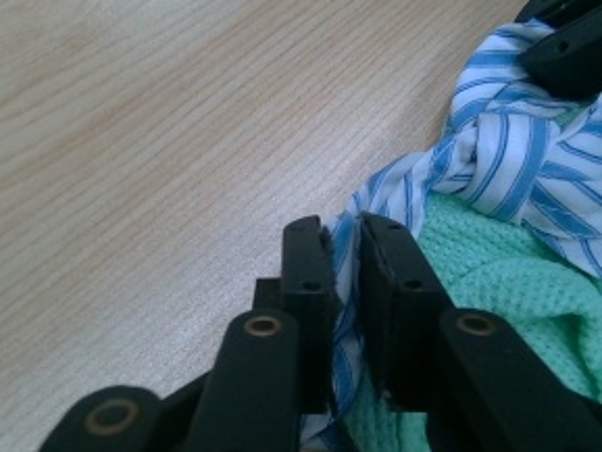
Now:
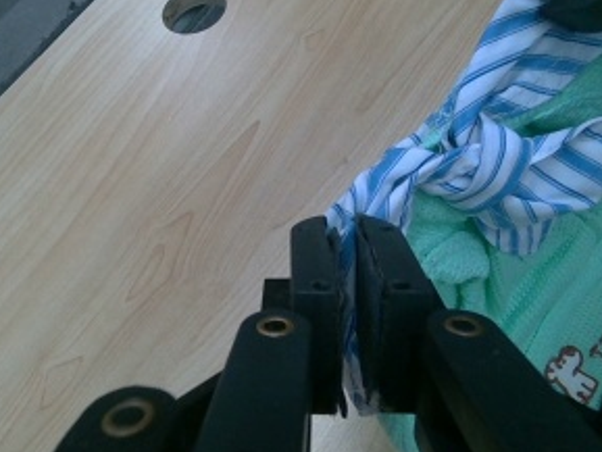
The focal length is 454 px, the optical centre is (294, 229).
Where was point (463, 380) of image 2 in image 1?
on the gripper
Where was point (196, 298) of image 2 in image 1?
[28, 41]
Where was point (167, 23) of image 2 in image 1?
out of view
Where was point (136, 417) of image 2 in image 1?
on the gripper
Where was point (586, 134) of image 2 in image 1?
moved
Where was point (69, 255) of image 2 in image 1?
out of view
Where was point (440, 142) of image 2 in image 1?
moved
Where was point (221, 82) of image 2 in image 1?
out of view
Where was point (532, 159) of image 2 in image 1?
moved
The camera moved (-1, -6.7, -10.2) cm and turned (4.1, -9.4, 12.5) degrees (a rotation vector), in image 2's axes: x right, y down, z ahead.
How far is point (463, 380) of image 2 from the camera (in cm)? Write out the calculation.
In image 1: it moves with the camera, so can't triangulate
Depth ≈ 5.8 cm
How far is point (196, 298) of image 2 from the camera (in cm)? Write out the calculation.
In image 1: (28, 41)
Lens distortion: small
With the camera's turn undone = (28, 41) rotated by (-4.1, 9.4, -12.5) degrees = (97, 139)
Disparity in y = 139 - 298 = -159 px
Pixels from centre = 139 - 229 = -90 px
Depth = (focal length * move down - pixels from centre * move ahead) / disparity = (454 * (-6.7) - (-90) * (-10.2)) / (-159) = (-3041.8 - 918) / (-159) = -3959.8 / (-159) = 24.9 cm
